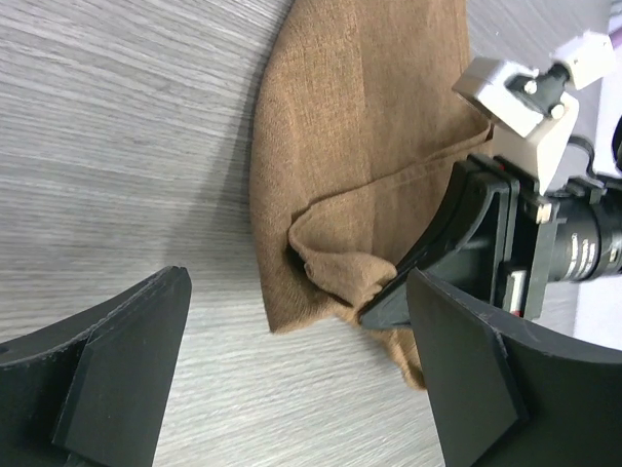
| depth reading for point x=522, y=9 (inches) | 17 |
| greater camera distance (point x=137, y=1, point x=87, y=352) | point x=137, y=1 |
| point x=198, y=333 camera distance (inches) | 8 |
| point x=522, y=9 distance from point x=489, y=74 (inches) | 13 |
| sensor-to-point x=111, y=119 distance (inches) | 6 |
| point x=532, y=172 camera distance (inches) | 9 |
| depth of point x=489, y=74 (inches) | 8 |
